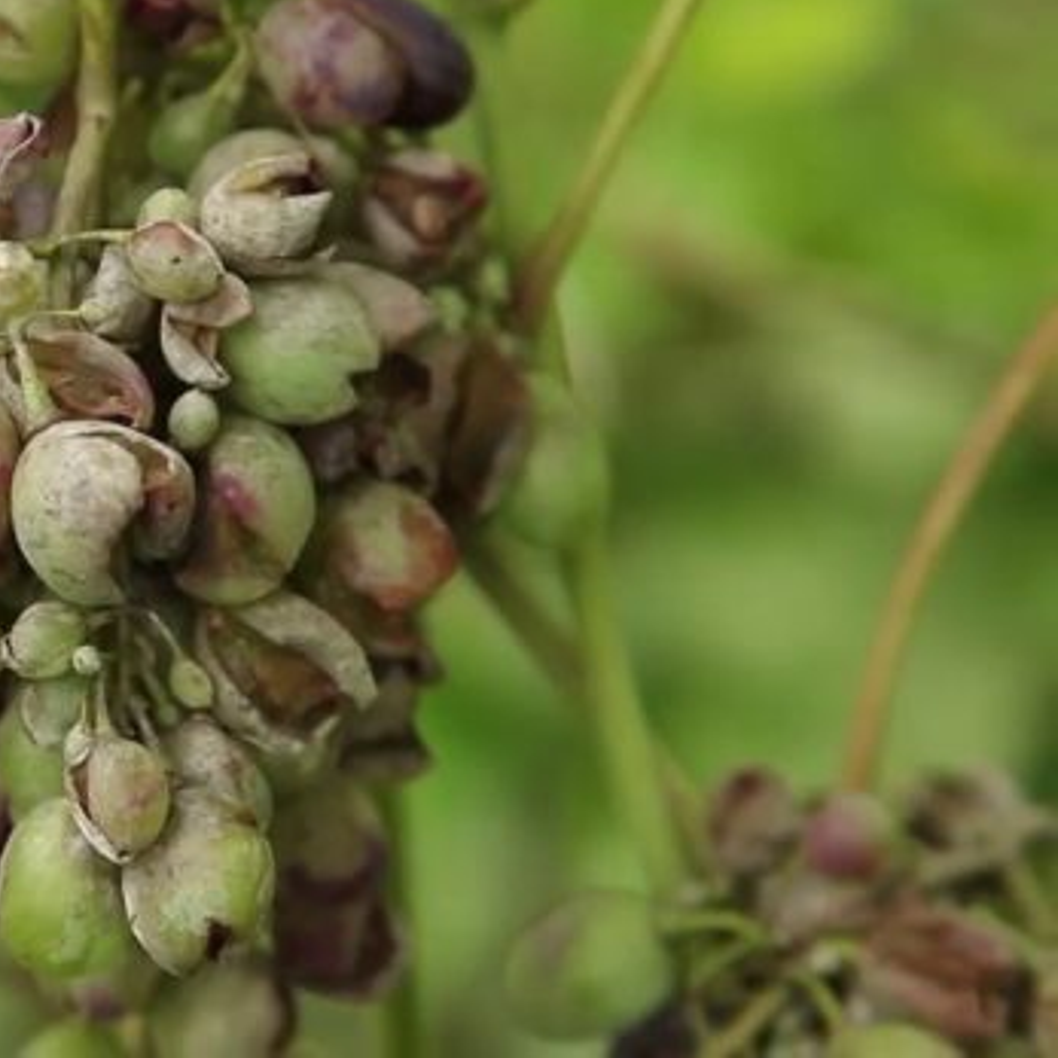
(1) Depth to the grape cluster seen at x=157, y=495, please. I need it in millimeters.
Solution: 423
